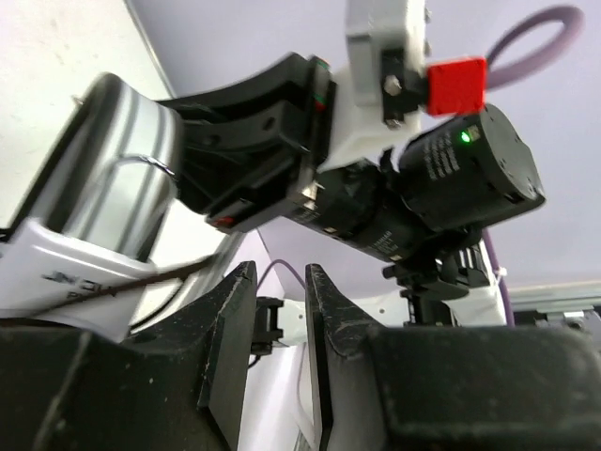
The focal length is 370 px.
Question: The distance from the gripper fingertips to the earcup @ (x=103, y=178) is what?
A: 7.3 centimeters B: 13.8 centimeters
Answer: A

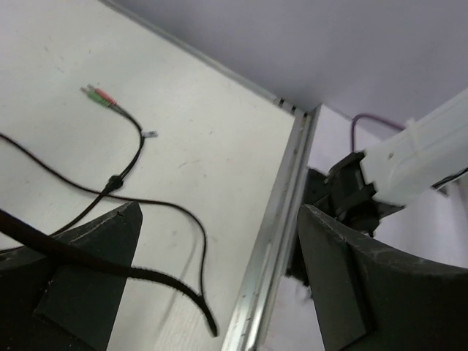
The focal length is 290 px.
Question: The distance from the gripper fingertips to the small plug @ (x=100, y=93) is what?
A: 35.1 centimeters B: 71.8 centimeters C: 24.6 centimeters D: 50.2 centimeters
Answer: A

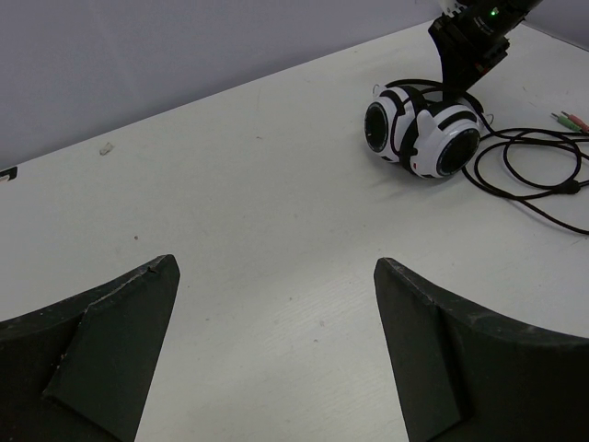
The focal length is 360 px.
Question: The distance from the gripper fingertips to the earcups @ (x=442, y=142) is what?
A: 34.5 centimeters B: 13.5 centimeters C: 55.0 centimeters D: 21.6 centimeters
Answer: A

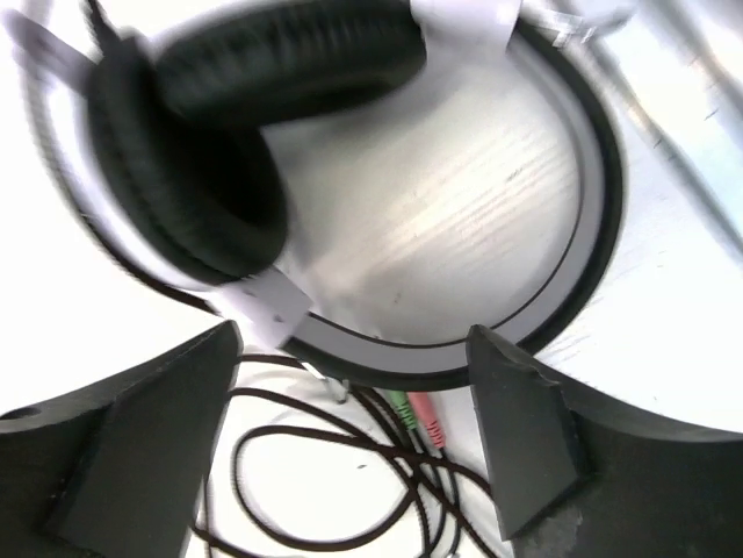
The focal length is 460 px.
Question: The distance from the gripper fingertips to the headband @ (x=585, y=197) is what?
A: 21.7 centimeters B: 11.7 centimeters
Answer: B

